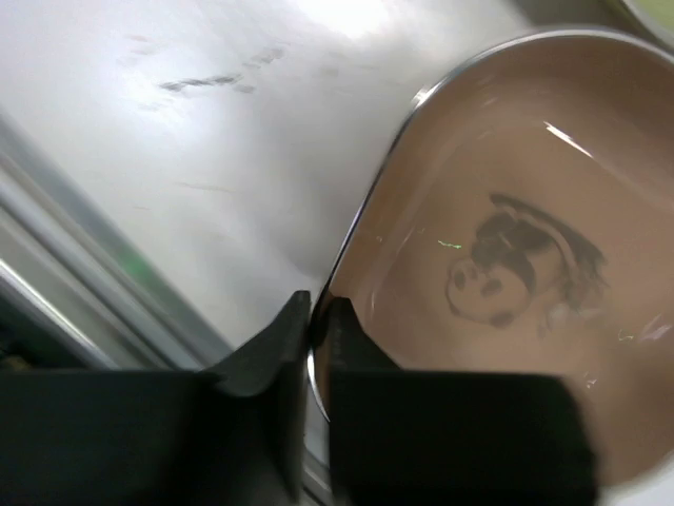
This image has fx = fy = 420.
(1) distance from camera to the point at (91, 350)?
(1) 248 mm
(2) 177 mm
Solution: (2)
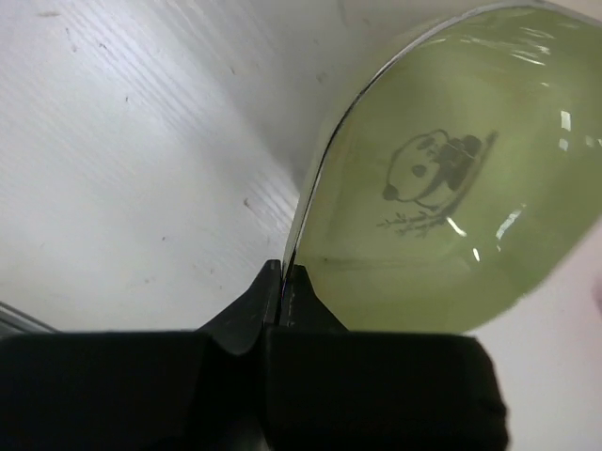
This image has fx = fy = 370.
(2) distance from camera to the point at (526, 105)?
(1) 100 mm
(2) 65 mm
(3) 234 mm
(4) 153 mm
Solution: (4)
